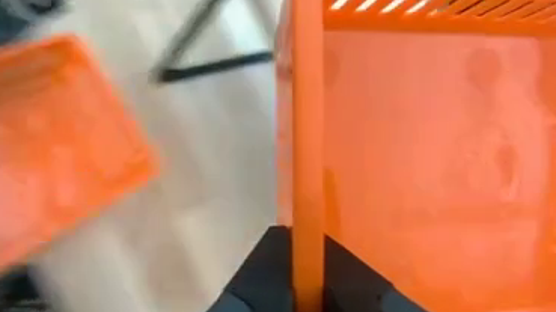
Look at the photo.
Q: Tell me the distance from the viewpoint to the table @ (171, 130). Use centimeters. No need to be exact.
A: about 42 cm
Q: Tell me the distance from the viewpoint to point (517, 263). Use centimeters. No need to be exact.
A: about 22 cm
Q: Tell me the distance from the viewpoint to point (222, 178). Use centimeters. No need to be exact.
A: about 44 cm
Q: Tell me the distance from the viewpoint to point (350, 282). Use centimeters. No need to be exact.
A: about 8 cm
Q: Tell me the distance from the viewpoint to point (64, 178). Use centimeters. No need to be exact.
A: about 34 cm
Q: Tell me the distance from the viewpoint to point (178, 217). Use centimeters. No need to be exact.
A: about 40 cm
